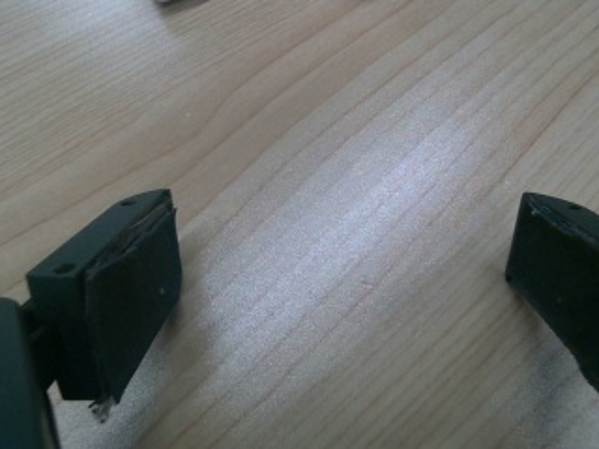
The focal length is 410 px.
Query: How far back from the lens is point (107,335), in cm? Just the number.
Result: 6.9
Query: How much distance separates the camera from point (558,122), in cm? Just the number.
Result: 12.1
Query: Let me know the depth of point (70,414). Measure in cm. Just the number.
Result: 9.0
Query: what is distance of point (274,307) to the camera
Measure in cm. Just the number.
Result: 10.0
